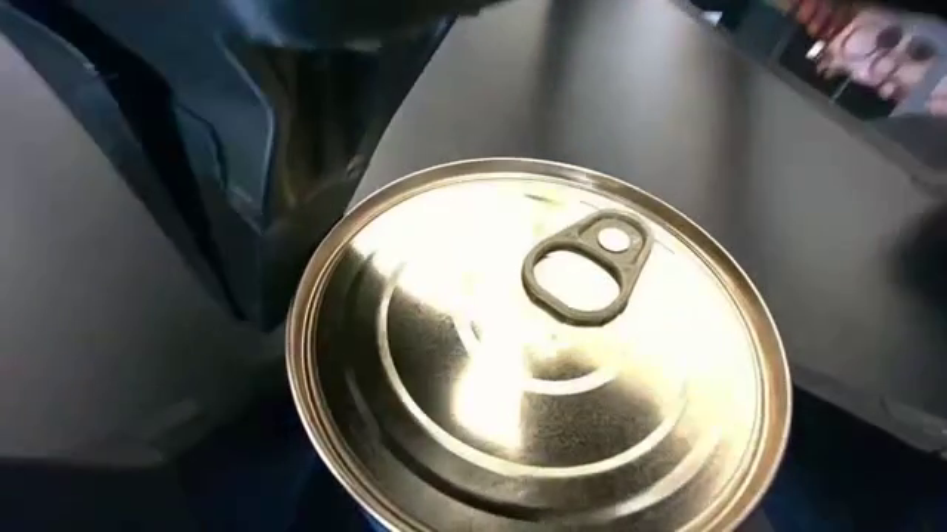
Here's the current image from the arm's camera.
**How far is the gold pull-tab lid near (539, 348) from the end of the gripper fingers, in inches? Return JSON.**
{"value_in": 1.0}

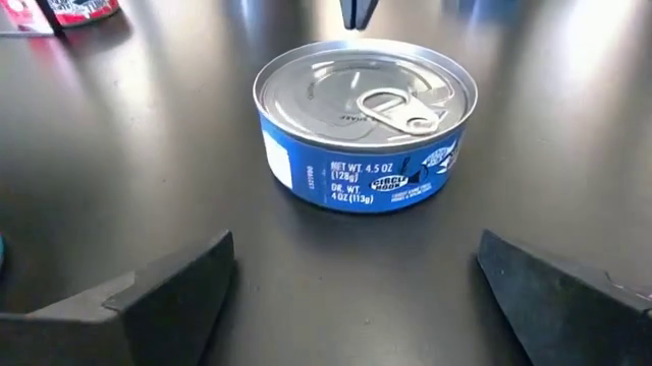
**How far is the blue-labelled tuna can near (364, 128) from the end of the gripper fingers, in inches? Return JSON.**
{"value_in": 1.5}

